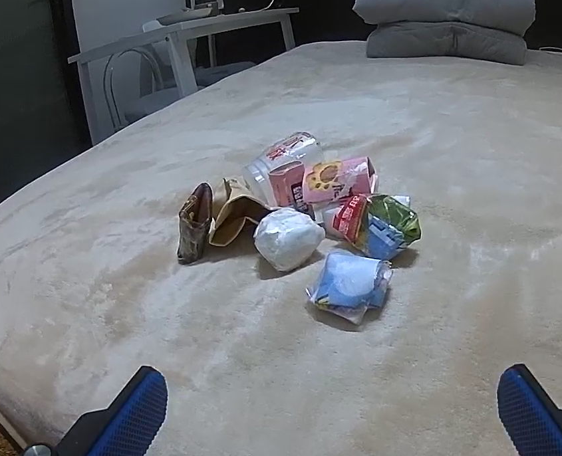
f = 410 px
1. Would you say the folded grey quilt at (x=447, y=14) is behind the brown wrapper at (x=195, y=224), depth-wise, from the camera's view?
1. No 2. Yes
2. Yes
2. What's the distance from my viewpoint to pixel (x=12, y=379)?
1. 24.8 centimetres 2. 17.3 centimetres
1. 24.8 centimetres
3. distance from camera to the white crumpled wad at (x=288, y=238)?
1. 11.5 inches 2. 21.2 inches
1. 11.5 inches
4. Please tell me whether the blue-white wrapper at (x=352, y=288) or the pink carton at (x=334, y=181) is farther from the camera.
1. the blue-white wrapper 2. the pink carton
2. the pink carton
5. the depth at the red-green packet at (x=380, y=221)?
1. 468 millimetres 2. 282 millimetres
2. 282 millimetres
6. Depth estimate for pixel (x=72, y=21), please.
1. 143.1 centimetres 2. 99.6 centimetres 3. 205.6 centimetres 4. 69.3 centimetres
1. 143.1 centimetres
